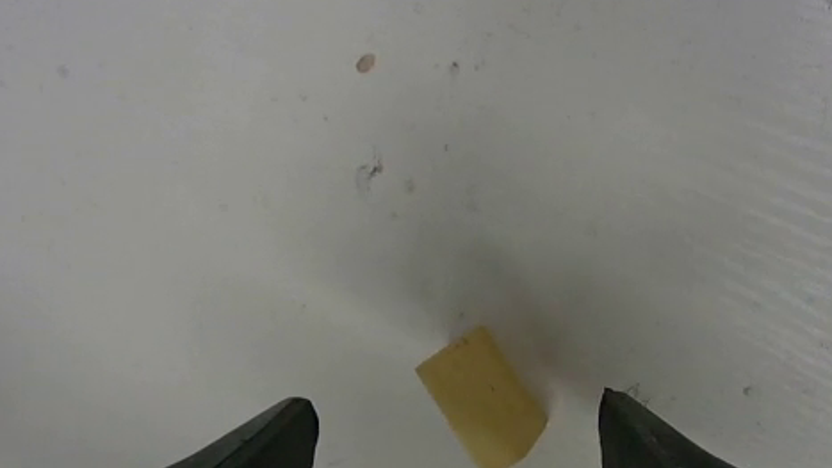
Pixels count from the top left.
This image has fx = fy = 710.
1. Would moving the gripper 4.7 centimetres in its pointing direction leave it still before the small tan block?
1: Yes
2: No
2: No
